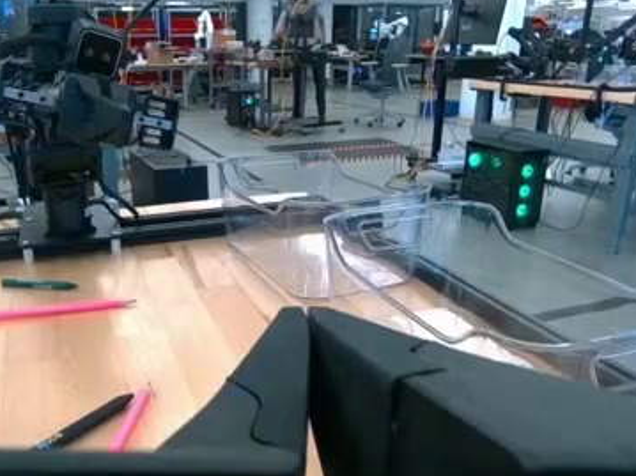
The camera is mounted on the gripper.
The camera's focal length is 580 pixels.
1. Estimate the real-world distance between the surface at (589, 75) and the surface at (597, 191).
1.77 m.
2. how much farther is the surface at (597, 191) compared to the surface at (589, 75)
1.52 m.
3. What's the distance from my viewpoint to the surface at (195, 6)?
5.32 m.
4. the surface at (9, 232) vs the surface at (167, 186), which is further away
The surface at (167, 186).
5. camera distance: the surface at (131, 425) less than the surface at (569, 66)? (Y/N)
Y.
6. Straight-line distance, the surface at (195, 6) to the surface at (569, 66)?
3.48 m.
